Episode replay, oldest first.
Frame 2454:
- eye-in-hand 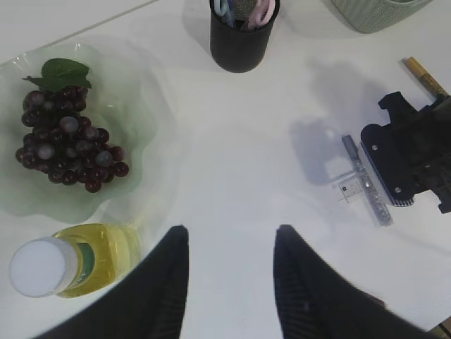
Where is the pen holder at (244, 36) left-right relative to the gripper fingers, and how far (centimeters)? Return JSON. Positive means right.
{"right_cm": 1.7}
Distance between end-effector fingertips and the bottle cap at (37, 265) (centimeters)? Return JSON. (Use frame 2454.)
{"result_cm": 18.1}
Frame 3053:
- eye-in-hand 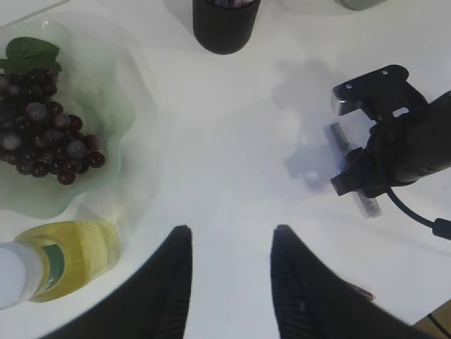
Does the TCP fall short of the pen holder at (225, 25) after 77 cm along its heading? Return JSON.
{"result": false}
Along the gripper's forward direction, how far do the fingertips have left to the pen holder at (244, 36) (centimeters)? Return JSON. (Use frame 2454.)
{"result_cm": 33.4}
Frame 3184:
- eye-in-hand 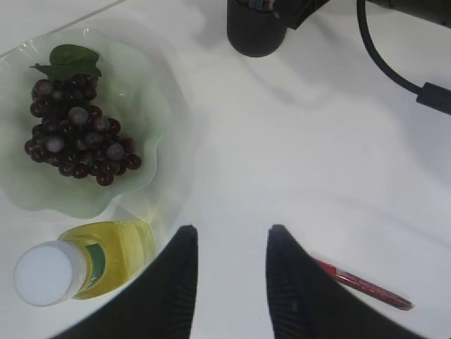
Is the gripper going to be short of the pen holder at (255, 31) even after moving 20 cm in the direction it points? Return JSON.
{"result": true}
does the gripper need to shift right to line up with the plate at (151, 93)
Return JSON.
{"result": false}
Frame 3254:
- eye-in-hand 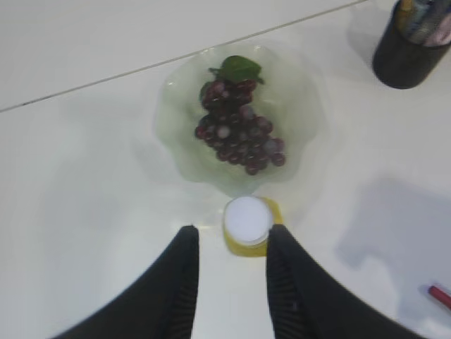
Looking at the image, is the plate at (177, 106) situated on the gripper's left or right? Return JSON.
{"result": "left"}
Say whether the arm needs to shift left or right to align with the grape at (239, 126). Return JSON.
{"result": "right"}
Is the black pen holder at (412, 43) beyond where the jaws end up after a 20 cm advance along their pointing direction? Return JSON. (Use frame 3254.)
{"result": true}
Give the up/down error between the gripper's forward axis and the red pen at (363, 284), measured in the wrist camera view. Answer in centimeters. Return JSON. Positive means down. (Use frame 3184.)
{"down_cm": 21.3}
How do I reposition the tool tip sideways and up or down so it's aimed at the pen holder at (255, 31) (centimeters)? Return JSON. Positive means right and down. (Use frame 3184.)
{"right_cm": 3.0, "down_cm": -6.4}
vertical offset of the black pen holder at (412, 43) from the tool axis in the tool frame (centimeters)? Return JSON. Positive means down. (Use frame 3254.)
{"down_cm": -5.1}
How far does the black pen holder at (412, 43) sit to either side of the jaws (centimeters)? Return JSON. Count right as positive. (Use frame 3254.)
{"right_cm": 21.8}
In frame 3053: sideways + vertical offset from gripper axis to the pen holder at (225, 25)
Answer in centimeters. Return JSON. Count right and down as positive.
{"right_cm": -0.5, "down_cm": -7.1}
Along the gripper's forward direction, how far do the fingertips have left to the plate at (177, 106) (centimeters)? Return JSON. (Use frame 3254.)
{"result_cm": 39.4}
